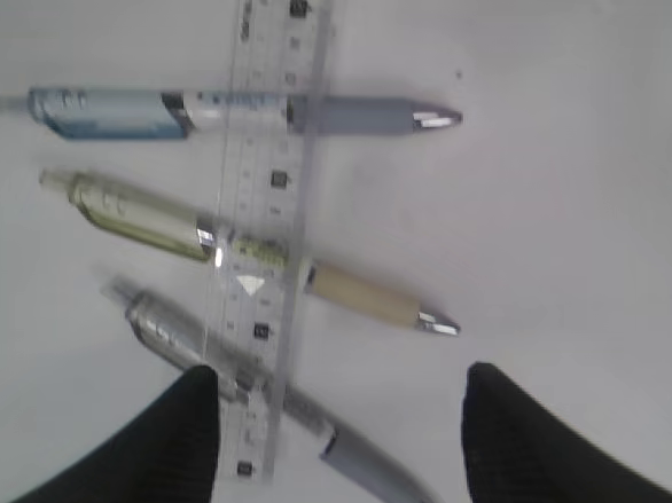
### Please give the horizontal and the vertical move that line up the jaws with the ruler. Give it in mm. A rough figure will do.
19mm left, 74mm up

### If the end effector travels 120mm straight along where it's pointed, does it stop short of the ruler? Answer yes or no.
No

